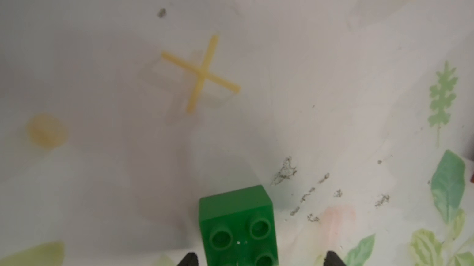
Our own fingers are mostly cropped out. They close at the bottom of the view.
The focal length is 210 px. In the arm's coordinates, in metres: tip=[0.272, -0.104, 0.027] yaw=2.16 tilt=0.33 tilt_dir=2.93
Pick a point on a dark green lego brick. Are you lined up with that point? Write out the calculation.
Dark green lego brick: at (237, 234)
Where the gripper would land: (263, 265)
Error right in the picture ≈ -0.011 m
Error up in the picture ≈ 0.017 m
Picture right, in the arm's axes = (cos(yaw), sin(yaw)) = (cos(2.16), sin(2.16)) = (-0.556, 0.831)
Picture up, in the arm's axes = (-sin(yaw), cos(yaw)) = (-0.831, -0.556)
Move = error right × picture right + error up × picture up = -0.011 × (-0.556, 0.831) + 0.017 × (-0.831, -0.556) = (-0.008, -0.019) m
Goal = tip + move = (0.272, -0.104) + (-0.008, -0.019) = (0.264, -0.123) m
Length of the move = √((-0.008)² + (-0.019)²) = 0.021 m
Lined up (within 0.02 m)? 0.021 ≥ 0.02, so no
